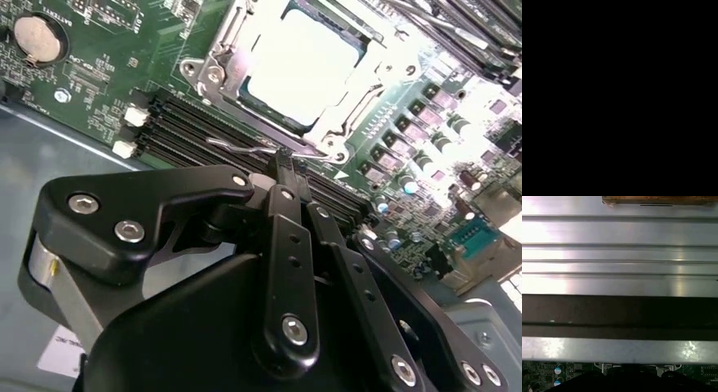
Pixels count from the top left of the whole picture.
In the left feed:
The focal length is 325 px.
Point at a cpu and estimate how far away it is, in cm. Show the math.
Pixel: (304, 67)
Opposite edges: (276, 110), (330, 29)
Apparent span = √((330 - 276)² + (110 - 29)²) = 97 px
Physical span ≈ 4.3 cm
Depth = focal length × physical span / apparent span = 325 × 4.3 / 97 = 14.4 cm
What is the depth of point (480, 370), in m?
0.079
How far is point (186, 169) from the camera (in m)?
0.104
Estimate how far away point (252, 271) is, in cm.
8.3
